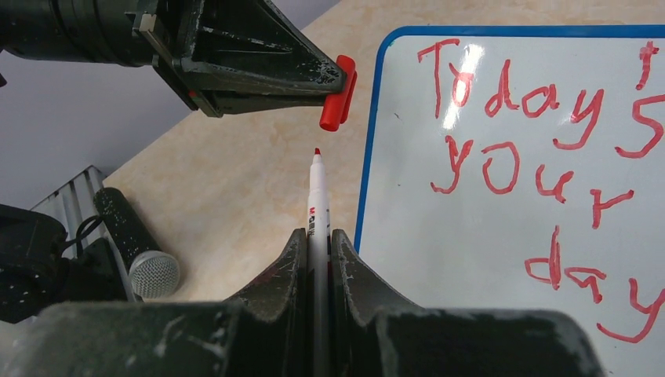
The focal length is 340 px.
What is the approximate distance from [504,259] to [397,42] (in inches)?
6.24

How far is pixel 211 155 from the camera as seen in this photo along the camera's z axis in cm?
51.5

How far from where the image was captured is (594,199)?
0.180 m

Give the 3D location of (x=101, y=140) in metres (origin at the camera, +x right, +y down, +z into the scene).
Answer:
(-0.412, -0.090, 0.598)

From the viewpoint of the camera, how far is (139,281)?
1.162 ft

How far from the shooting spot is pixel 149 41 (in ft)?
0.526

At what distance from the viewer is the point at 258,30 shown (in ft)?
0.604

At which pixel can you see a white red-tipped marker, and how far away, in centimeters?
[317, 196], 15.4 centimeters

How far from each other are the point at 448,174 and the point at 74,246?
1.664 feet

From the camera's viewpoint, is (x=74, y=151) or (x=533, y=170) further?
(x=74, y=151)

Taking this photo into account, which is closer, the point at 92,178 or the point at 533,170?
the point at 533,170

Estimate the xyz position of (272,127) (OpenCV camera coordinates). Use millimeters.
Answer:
(-90, -94, 506)

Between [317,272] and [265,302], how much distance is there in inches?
1.00

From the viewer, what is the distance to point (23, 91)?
0.502 meters

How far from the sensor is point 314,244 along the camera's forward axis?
0.389 ft

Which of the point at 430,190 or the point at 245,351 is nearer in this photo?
the point at 245,351

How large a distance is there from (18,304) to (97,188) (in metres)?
0.308

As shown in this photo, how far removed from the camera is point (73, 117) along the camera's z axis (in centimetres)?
55.5

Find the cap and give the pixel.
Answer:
(339, 97)
